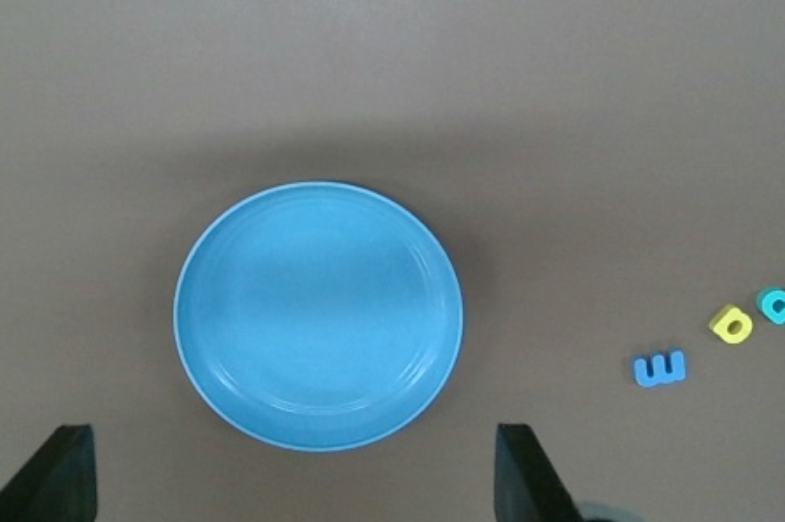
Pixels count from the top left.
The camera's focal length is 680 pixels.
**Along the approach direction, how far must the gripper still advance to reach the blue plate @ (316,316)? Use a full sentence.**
Depth-wise, along the approach, the blue plate @ (316,316) lies in front of the fingers by 31.3 cm.

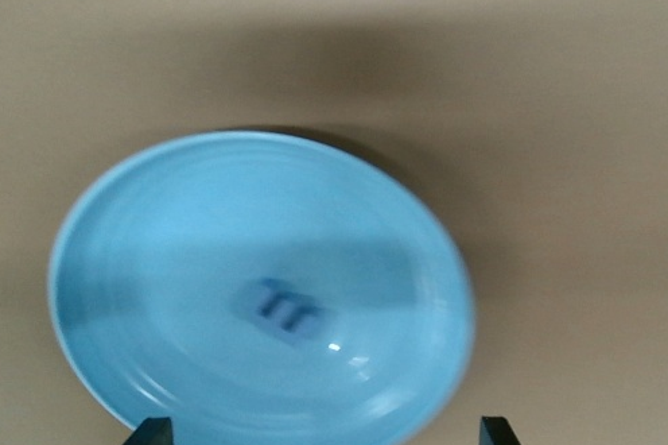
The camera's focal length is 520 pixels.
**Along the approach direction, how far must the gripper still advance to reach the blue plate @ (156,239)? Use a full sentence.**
Depth-wise, along the approach, the blue plate @ (156,239) lies in front of the fingers by 8.8 cm.

